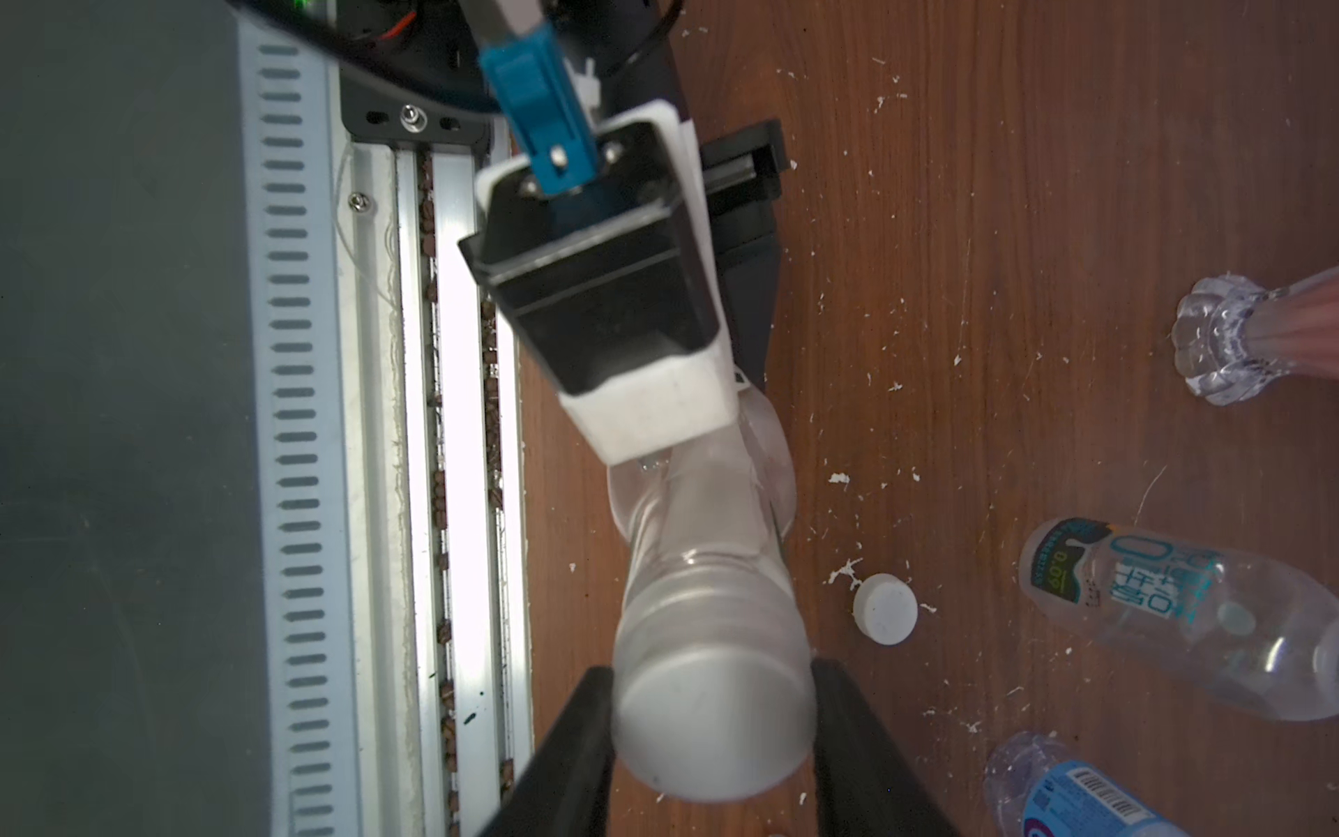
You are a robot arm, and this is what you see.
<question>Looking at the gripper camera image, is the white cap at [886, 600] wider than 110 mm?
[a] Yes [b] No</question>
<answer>b</answer>
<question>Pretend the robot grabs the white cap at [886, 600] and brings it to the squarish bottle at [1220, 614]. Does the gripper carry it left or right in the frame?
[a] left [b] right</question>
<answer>b</answer>
